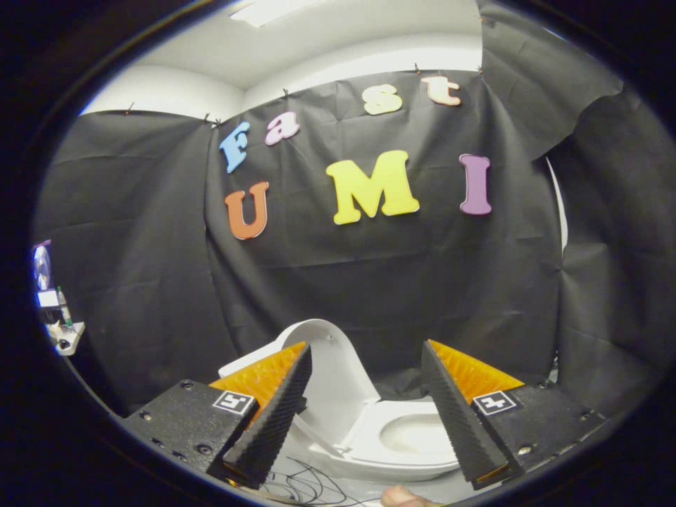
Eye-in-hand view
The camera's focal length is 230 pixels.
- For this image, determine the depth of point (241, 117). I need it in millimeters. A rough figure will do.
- Roughly 1168 mm
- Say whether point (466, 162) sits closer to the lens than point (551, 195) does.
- No
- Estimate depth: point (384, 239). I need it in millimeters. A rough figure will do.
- Roughly 976 mm
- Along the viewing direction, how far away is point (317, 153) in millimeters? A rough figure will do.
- Roughly 1025 mm
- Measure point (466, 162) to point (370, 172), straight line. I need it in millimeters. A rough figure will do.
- Roughly 435 mm
